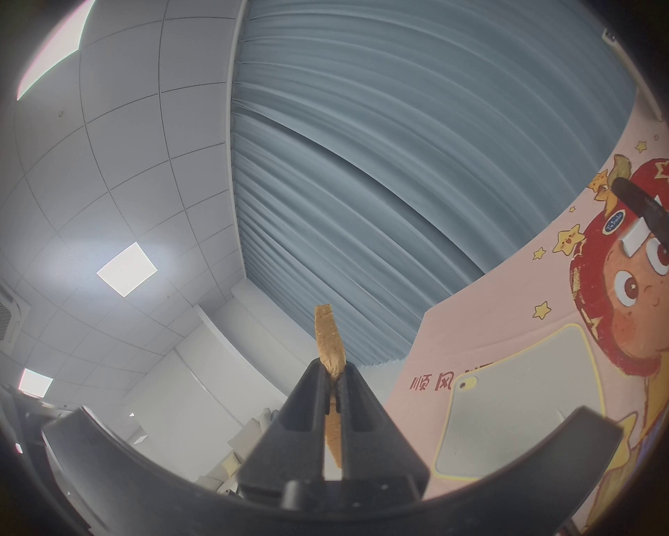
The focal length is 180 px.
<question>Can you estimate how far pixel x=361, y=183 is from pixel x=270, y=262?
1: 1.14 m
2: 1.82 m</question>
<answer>2: 1.82 m</answer>
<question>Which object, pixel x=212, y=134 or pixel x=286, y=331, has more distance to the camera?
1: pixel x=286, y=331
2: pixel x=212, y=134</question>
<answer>1: pixel x=286, y=331</answer>
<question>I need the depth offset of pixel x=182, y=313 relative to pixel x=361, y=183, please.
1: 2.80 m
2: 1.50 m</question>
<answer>2: 1.50 m</answer>
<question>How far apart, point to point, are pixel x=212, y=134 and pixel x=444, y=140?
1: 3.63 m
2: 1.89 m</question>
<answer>2: 1.89 m</answer>
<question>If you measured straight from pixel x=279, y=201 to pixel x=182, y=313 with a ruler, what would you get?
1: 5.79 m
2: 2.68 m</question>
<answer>2: 2.68 m</answer>
